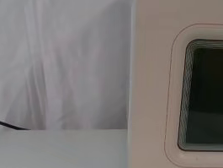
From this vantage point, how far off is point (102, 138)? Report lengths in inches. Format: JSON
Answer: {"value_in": 23.1}
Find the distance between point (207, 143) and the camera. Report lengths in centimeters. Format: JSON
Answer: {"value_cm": 36.8}
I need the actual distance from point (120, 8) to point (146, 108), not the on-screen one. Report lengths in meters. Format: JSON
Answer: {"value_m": 0.338}
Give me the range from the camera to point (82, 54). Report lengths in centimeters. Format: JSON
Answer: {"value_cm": 66.5}
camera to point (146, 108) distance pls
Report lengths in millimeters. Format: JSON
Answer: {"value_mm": 354}
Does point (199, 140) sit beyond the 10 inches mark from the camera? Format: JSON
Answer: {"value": true}
